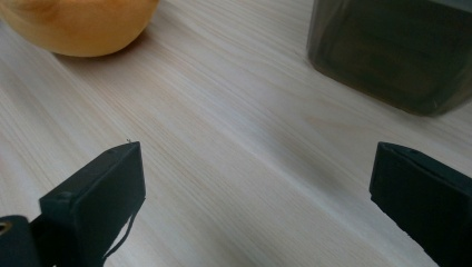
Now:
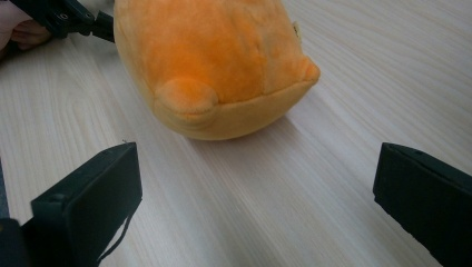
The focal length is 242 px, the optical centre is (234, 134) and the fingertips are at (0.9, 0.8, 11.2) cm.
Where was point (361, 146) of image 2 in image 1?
[227, 56]
